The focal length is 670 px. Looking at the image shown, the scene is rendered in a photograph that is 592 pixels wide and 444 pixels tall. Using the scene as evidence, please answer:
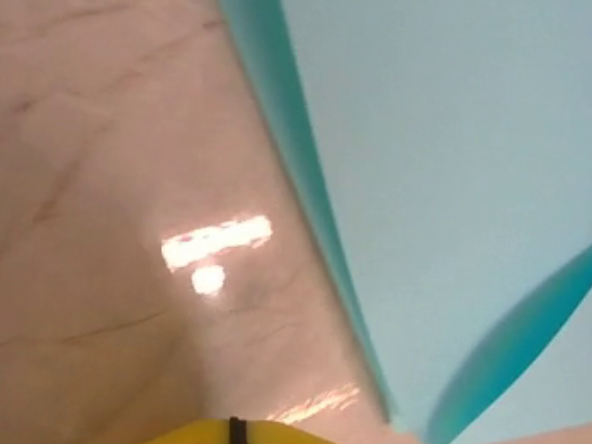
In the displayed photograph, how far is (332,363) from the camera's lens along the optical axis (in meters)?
0.11

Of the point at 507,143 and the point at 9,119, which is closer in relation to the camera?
the point at 9,119

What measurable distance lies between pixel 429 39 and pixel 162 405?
63mm

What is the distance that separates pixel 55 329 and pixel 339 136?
0.04 m

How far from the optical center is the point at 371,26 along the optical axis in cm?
8.9

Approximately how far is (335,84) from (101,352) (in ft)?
0.15

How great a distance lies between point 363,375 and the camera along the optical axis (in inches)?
4.48

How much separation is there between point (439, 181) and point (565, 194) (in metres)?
0.04

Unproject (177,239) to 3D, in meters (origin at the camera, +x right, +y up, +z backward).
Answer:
(-0.015, -0.002, -0.082)

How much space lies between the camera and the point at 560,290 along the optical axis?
143 mm

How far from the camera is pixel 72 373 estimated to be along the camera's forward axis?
0.262 ft

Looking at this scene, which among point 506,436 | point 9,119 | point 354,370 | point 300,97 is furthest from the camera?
point 506,436

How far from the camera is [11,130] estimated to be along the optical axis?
66 millimetres

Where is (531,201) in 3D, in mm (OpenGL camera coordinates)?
(43, 4, -125)

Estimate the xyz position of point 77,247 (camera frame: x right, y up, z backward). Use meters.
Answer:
(-0.025, -0.003, -0.075)

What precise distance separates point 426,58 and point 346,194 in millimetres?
23

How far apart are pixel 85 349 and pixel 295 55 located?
0.146 feet

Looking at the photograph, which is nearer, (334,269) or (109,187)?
(109,187)

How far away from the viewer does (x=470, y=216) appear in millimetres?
116

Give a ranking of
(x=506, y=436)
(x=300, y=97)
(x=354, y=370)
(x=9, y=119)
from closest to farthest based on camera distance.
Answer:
1. (x=9, y=119)
2. (x=300, y=97)
3. (x=354, y=370)
4. (x=506, y=436)

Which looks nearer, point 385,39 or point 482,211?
point 385,39

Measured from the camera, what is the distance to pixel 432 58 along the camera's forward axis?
9.8 centimetres

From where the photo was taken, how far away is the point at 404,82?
0.10 m
